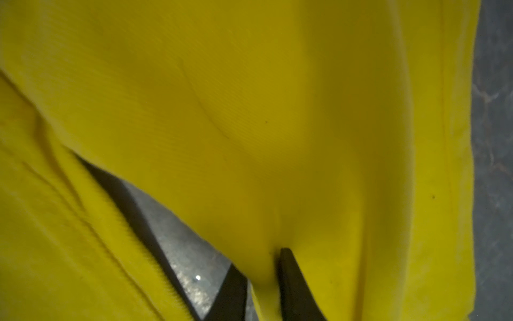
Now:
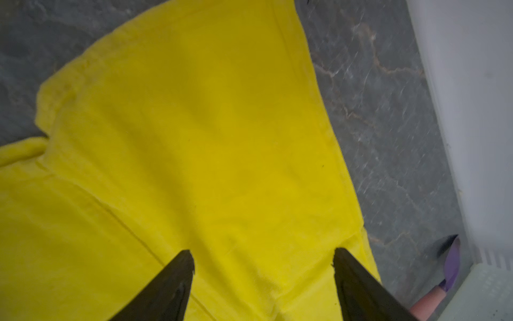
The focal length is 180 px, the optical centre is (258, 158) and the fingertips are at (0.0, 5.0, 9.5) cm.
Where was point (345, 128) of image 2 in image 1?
[483, 185]
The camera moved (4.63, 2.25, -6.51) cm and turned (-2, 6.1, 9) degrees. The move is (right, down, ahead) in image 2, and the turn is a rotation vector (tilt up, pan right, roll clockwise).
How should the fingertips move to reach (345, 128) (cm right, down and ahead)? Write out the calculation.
Match in image 1: (483, 185)
Lens distortion: small
Corrected for the turn = (483, 185) rotated by (2, -6.1, -9) degrees = (440, 146)
Parallax in x = 440 − 345 = 95 px
Pixels from centre = 440 − 258 = 182 px
Depth = (focal length × move right − pixels from centre × move ahead) ÷ parallax = (180 × 4.63 − 182 × (-6.51)) ÷ 95 = (833.4 − (-1184.82)) ÷ 95 = 2018.22 ÷ 95 = 21.2 cm
Right of the camera ≈ 10.2 cm
Down from the camera ≈ -3.3 cm
Offset = (right, down, depth) − fingertips = (10.2, -3.3, 21.2) − (0.0, 5.0, 9.5) = (10.2, -8.3, 11.7) cm
Between the fingers? no
